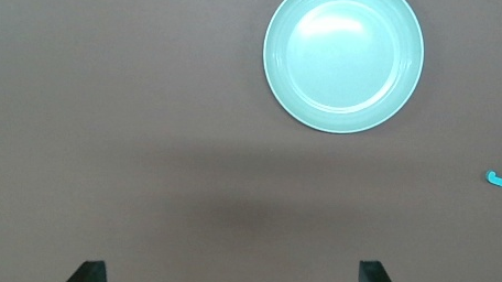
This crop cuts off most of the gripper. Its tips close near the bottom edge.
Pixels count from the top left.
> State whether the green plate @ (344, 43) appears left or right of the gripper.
I'd say right.
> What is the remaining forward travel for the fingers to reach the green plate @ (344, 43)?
It's 390 mm.
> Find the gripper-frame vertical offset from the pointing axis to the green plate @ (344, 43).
Move 111 mm up.
